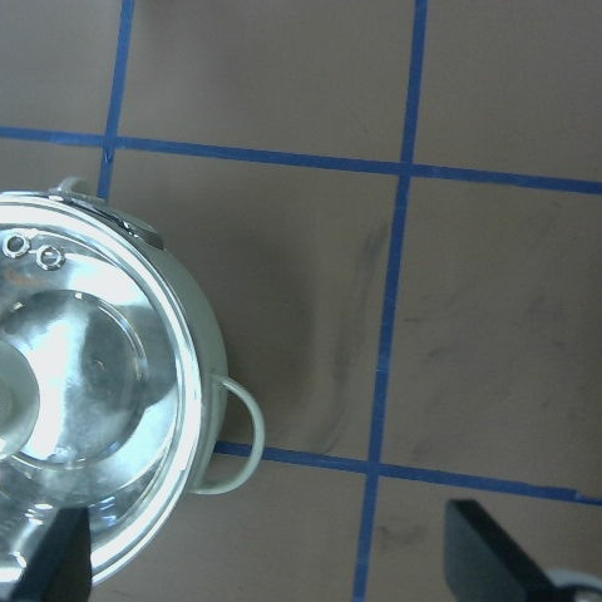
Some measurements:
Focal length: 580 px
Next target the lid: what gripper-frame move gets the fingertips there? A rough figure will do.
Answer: 12 centimetres left, 0 centimetres up, 15 centimetres forward
